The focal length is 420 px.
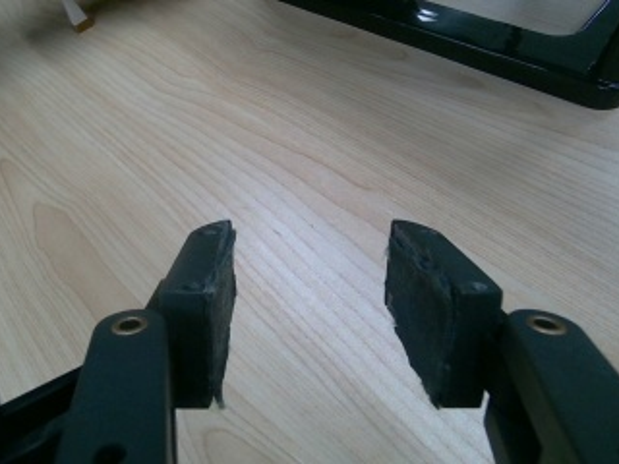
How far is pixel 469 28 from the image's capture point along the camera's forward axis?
0.252 meters

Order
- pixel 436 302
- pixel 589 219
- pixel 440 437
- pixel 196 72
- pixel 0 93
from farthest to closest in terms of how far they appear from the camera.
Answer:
pixel 0 93 > pixel 196 72 > pixel 589 219 > pixel 440 437 > pixel 436 302

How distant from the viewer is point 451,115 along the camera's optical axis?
233 millimetres

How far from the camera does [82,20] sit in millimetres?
342

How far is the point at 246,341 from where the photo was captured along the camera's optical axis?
0.587 ft

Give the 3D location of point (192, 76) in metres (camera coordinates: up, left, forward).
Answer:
(0.108, 0.081, 0.284)

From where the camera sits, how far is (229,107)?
0.858 feet

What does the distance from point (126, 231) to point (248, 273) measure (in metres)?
0.076

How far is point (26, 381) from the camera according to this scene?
0.594 ft

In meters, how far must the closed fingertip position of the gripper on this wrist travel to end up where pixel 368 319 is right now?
0.075

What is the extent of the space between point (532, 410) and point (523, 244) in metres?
0.143

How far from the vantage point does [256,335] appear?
0.180m

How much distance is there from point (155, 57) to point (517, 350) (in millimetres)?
314

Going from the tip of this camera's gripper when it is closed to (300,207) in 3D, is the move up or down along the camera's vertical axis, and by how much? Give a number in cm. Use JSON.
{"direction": "up", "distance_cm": 2.1}

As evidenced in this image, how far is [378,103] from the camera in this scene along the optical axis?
245mm

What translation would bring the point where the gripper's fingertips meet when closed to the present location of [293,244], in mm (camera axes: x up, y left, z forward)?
(2, 8, 89)

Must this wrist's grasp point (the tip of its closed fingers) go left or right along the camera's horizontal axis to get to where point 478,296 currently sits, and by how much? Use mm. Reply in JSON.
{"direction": "right", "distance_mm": 29}

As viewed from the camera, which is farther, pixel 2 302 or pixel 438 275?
pixel 2 302

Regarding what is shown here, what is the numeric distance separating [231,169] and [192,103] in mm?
68

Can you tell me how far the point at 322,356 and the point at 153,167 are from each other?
0.150 m

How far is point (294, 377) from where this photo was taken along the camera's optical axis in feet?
0.553

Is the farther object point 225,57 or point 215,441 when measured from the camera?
point 225,57

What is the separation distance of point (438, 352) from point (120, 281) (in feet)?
0.560

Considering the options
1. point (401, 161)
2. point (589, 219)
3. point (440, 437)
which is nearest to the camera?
point (440, 437)

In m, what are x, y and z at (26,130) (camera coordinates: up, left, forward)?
(0.071, 0.199, 0.278)

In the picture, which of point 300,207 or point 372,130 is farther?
point 372,130

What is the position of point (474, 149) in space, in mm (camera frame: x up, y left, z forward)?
(42, -83, 219)
